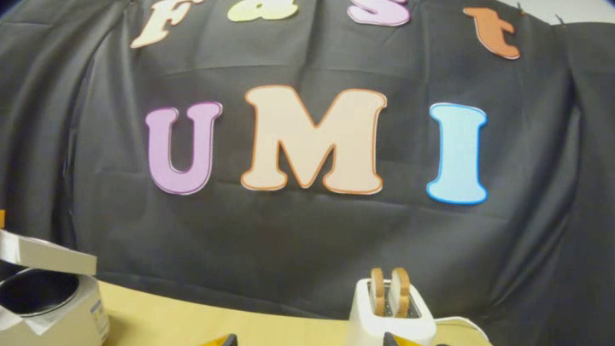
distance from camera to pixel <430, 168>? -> Approximately 25.9 inches.
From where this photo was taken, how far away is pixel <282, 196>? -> It's about 28.2 inches away.
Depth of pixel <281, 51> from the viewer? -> Pixel <281, 51> sits about 28.6 inches away.
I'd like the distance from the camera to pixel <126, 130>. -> Somewhere near 29.7 inches.
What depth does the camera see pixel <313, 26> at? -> Close to 28.7 inches.
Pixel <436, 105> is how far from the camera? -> The depth is 26.2 inches.
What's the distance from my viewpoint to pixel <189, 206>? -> Looks like 28.9 inches.
